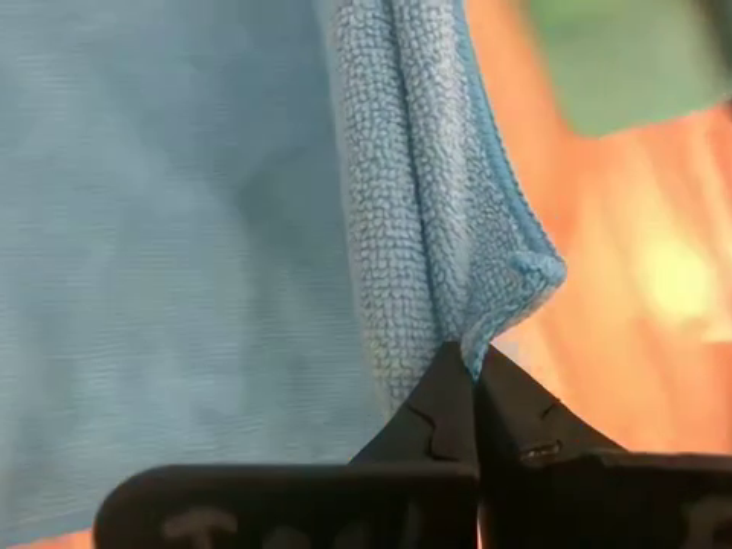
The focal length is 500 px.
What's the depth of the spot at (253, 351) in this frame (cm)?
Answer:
18.9
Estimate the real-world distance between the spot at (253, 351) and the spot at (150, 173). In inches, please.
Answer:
2.9
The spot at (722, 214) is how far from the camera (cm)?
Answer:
32.5
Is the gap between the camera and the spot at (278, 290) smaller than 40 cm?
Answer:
Yes
